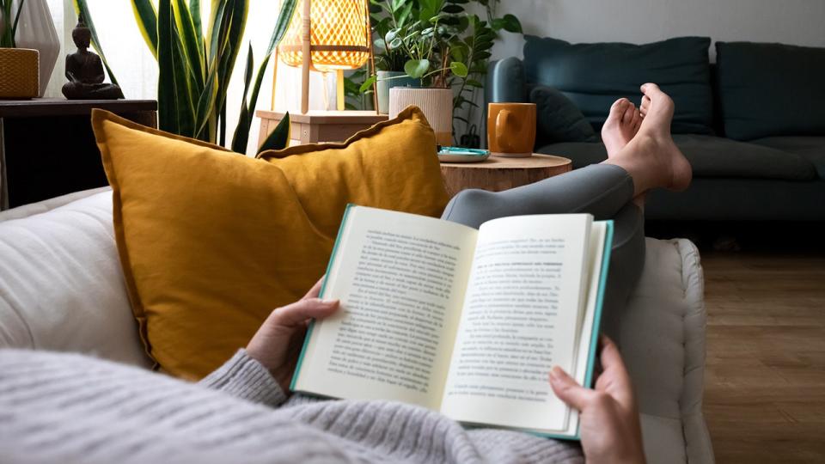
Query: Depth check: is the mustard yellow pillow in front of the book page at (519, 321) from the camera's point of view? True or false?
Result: False
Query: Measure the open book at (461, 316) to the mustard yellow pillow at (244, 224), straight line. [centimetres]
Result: Approximately 32 cm
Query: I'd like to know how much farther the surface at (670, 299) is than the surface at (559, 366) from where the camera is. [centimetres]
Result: Approximately 40 cm
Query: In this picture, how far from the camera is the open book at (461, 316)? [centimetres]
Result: Approximately 129 cm
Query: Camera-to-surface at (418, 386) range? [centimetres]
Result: Approximately 126 cm
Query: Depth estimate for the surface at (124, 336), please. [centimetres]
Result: Approximately 144 cm
